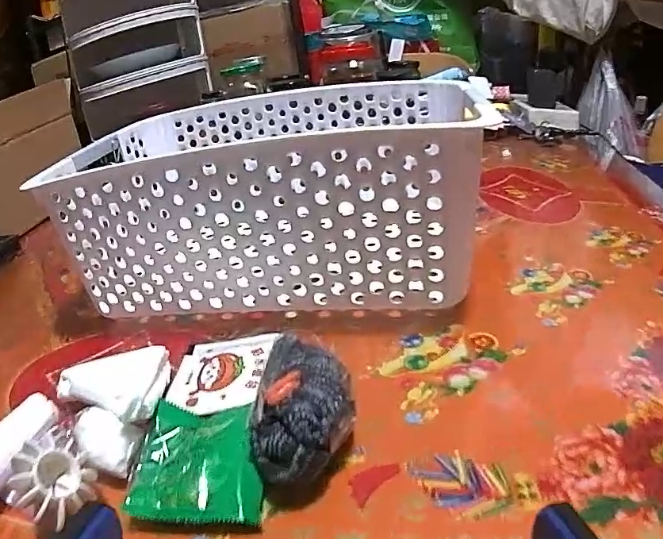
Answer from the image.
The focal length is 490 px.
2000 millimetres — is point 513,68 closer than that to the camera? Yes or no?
yes
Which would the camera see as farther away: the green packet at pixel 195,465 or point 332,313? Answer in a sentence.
Of the green packet at pixel 195,465 and point 332,313, the more distant from the viewpoint is point 332,313.
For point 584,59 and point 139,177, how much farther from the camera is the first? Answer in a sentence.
Point 584,59 is more remote from the camera than point 139,177 by 615 millimetres.
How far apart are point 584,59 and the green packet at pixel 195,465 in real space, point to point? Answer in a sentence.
The segment joining point 584,59 and the green packet at pixel 195,465 has a length of 1063 millimetres.
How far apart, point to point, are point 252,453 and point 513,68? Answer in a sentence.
Point 252,453 and point 513,68 are 1264 millimetres apart.
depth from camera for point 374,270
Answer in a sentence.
Point 374,270 lies at roughly 280 millimetres from the camera.
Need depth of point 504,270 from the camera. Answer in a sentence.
The camera is separated from point 504,270 by 347 millimetres.
